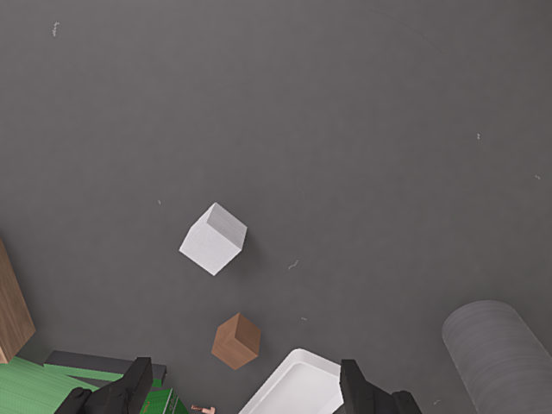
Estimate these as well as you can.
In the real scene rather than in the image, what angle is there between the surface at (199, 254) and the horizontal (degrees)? around 0 deg
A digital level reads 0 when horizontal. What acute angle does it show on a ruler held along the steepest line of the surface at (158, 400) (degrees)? around 90 deg
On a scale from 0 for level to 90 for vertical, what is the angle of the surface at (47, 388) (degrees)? around 90 deg
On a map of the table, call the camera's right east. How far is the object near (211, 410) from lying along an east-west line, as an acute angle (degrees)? around 22 deg
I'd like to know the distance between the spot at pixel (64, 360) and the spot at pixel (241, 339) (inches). around 5.5 inches
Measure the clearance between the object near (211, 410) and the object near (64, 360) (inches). around 1.5 inches
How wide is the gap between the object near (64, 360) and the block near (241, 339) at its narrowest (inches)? around 2.3 inches
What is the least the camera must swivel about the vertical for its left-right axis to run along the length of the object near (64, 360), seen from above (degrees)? around 8 deg
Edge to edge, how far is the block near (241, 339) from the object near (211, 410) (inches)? around 3.0 inches
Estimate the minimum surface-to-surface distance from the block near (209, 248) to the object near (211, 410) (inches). around 5.9 inches
